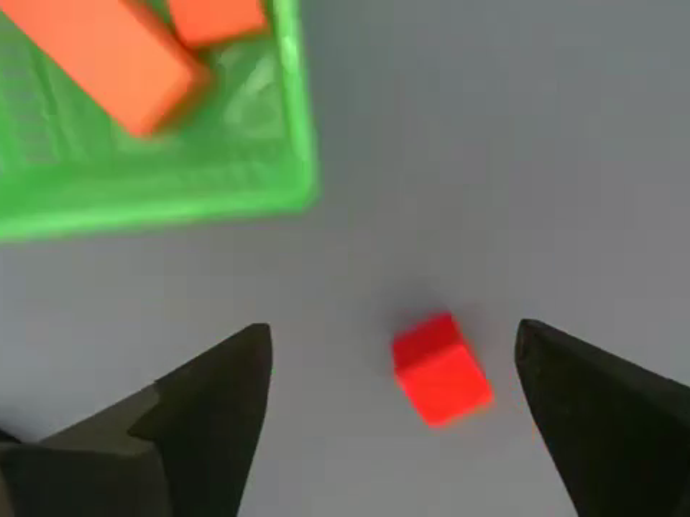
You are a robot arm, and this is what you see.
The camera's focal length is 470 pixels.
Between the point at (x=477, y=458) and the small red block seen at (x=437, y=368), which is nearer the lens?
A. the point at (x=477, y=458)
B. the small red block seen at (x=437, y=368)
B.
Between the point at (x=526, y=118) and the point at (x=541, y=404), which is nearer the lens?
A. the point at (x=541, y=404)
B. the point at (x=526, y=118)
A.
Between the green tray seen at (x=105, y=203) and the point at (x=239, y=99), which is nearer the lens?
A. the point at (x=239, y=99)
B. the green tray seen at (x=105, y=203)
B.
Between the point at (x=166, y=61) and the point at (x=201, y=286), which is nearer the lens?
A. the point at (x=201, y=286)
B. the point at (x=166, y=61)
B.
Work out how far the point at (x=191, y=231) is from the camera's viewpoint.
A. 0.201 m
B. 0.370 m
A.
